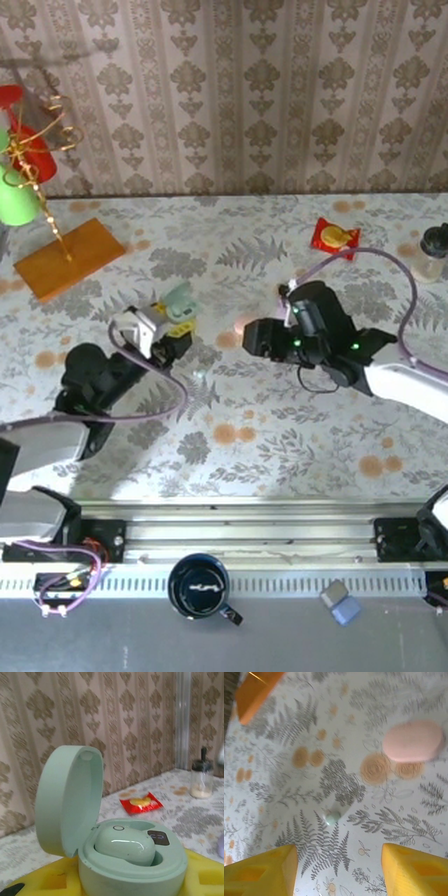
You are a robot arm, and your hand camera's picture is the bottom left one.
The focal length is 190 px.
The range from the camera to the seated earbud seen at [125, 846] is 6.2 centimetres.
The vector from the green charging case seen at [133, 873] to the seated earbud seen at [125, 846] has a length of 1.0 centimetres.
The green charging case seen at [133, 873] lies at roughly 5.3 centimetres from the camera.
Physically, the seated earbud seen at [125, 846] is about 2.1 centimetres in length.
